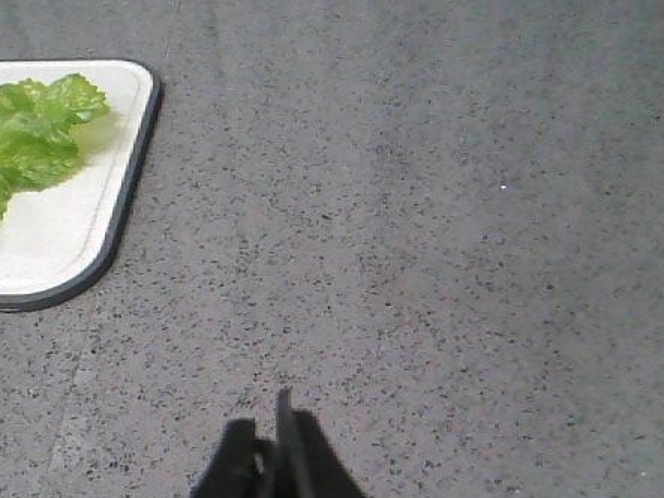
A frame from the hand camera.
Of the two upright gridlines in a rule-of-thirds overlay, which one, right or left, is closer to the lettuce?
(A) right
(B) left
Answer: B
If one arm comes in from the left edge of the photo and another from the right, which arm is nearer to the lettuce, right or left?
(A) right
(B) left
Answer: B
